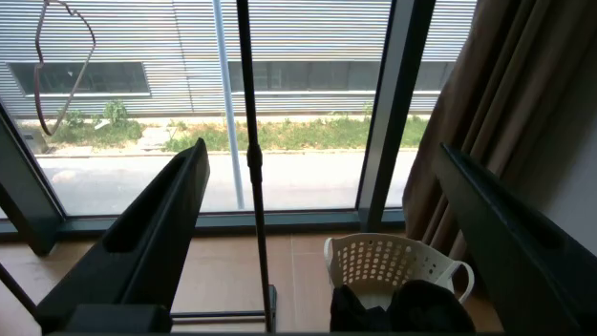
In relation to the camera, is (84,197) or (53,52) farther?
(84,197)

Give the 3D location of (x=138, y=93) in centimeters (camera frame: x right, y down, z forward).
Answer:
(-62.8, -29.3, 120.6)

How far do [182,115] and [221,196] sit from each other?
0.47 metres

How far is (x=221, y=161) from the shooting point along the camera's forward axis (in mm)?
1469

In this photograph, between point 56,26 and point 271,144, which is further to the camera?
point 271,144

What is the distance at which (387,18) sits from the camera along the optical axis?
1.05m

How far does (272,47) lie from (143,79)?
20.01 inches

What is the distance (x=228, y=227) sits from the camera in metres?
1.49

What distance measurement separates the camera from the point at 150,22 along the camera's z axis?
3.316ft

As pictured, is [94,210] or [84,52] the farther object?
[94,210]

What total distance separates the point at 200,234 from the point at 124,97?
685 mm

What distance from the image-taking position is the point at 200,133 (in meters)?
1.34

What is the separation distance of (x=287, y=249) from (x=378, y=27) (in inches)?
39.07

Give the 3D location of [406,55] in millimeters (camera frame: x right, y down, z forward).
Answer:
(342, -355, 978)

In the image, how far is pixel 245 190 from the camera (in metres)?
1.56

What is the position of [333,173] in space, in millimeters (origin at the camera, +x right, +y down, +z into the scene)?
(178, 28, 1567)

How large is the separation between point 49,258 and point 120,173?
1.546 feet

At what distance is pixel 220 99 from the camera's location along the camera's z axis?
1.26 metres

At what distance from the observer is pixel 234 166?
1.48 m

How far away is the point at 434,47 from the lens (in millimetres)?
1118

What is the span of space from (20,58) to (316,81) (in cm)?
106.5
